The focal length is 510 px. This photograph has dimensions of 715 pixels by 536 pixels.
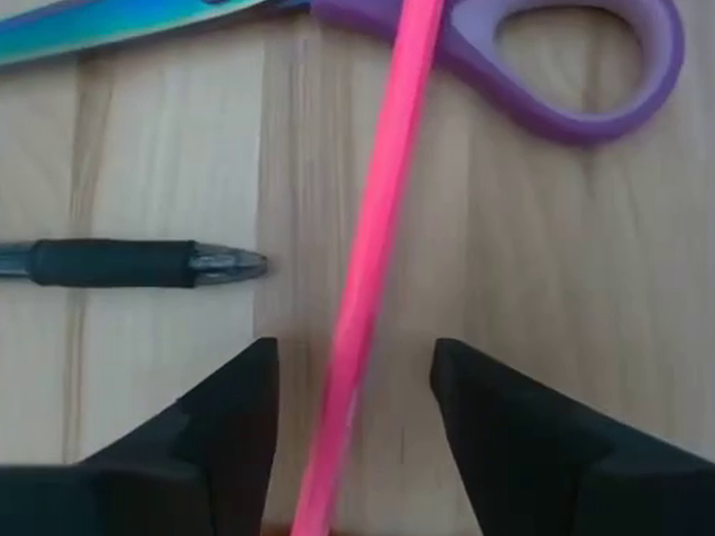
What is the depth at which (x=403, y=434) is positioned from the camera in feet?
0.356

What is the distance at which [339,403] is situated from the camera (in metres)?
0.101

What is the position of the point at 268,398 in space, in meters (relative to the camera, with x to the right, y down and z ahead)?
(-0.016, 0.023, 0.089)

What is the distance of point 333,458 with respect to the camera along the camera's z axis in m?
0.102

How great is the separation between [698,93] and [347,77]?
7.1cm

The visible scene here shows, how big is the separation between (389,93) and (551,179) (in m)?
0.038

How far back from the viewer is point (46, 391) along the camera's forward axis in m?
0.116

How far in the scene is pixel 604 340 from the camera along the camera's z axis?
10.8cm

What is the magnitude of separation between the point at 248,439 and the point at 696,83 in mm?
111

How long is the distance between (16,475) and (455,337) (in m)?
0.088

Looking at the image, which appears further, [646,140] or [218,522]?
[646,140]

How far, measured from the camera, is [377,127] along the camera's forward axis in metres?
0.112

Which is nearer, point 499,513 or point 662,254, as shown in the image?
point 499,513

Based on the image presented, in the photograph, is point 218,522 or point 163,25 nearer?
point 218,522

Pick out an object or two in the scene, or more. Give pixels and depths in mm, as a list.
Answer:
- pink pencil (373, 254): 102 mm

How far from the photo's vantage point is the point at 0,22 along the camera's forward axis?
112 millimetres

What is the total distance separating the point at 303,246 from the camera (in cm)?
11.2

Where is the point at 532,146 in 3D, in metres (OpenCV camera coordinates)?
(0.036, -0.025, 0.110)
